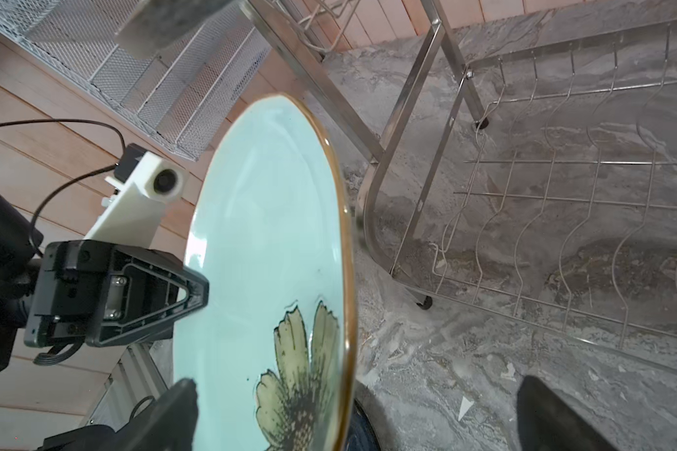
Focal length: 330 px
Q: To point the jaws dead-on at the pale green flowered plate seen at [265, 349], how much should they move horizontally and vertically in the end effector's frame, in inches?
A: left 1.8 in and down 2.2 in
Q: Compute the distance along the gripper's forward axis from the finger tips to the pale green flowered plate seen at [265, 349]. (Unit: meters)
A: about 0.066 m
